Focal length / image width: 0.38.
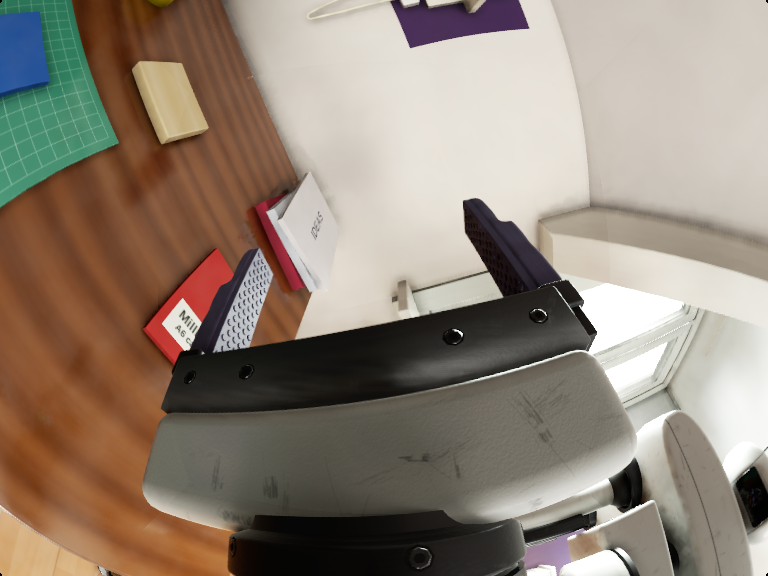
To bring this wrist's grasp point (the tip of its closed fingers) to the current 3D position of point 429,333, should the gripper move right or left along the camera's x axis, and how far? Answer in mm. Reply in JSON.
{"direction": "right", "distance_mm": 22}

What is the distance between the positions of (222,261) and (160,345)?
0.465 ft

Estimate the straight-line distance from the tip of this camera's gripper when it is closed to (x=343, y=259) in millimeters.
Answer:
626

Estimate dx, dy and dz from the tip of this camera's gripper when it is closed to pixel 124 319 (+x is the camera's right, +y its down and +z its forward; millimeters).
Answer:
(-209, 53, 24)

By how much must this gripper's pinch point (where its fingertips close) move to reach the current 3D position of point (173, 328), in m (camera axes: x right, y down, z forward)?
(-0.188, 0.065, 0.071)

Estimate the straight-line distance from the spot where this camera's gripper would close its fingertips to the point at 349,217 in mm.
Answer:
572

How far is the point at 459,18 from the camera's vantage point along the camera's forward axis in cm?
41.0

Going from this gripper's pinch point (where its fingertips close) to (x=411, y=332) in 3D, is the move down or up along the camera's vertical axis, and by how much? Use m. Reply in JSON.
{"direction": "down", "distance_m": 0.037}

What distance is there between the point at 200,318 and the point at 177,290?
40 millimetres

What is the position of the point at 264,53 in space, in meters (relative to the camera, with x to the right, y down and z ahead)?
(-0.270, -0.529, 0.458)

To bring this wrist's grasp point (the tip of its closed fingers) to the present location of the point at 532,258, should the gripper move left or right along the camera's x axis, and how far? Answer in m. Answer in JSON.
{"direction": "right", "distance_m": 0.065}

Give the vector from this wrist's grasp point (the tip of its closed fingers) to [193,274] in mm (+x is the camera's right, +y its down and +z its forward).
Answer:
(-193, 12, 114)

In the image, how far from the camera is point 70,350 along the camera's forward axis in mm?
116

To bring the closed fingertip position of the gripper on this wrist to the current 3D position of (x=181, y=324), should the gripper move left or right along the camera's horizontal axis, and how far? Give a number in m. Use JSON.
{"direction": "left", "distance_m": 0.186}

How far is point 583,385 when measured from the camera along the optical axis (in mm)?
43

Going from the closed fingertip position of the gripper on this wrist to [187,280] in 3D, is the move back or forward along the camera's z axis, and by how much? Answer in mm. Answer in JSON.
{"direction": "forward", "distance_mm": 103}

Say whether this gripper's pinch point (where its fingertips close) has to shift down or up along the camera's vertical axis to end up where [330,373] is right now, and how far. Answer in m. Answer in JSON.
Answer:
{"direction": "down", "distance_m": 0.045}

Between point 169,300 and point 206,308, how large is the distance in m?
0.051

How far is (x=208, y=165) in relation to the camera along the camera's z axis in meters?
0.322

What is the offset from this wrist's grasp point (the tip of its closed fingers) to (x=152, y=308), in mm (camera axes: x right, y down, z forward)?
(-204, 46, 58)
